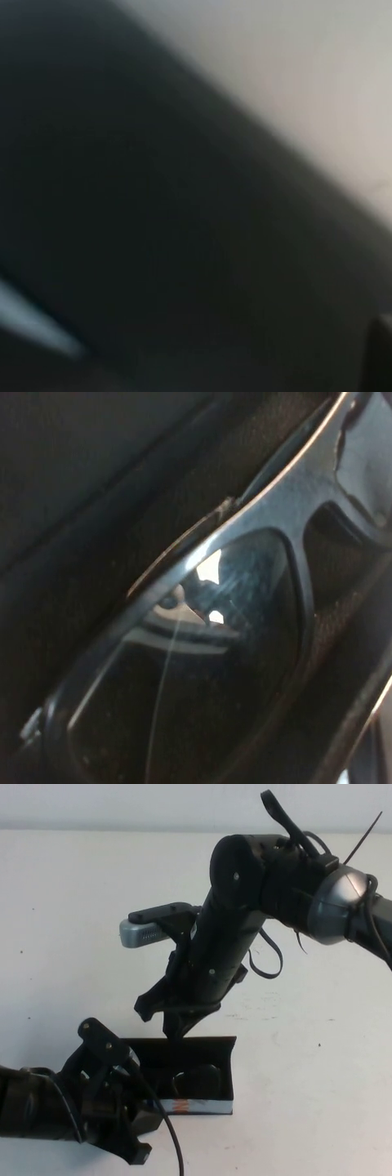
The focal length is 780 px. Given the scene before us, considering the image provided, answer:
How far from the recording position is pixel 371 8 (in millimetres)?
181

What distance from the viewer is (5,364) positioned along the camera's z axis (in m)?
0.156

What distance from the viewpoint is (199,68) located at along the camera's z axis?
19.2 cm

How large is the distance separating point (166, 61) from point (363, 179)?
5.4cm

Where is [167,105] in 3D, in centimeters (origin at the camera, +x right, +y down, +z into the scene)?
(-0.6, -2.1, 18.1)

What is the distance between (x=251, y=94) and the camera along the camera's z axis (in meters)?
0.190

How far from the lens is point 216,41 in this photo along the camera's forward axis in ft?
0.621

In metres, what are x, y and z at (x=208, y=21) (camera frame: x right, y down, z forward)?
(0.003, -0.041, 0.189)

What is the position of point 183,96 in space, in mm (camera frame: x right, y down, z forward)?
(-3, -23, 185)

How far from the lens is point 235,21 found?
18.7 cm

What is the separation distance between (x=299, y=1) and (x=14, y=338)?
98 millimetres

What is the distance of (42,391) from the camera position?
0.519 ft

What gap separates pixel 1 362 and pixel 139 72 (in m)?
0.073

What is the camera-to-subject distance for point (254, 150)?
18.6 cm

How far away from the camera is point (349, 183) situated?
190mm
